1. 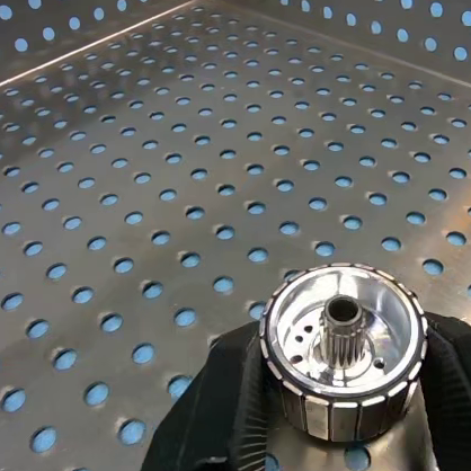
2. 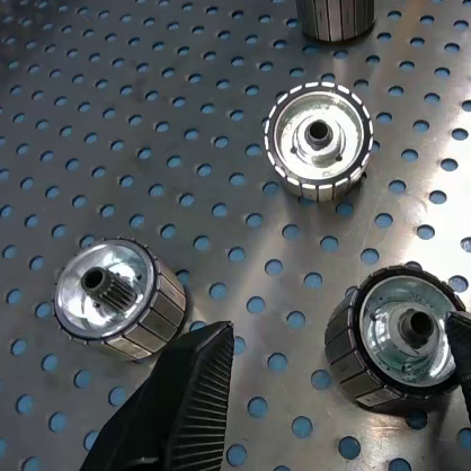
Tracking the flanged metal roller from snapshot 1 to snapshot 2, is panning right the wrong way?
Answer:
Yes
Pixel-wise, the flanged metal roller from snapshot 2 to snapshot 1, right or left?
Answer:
Right
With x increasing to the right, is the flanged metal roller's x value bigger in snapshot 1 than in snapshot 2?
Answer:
Yes
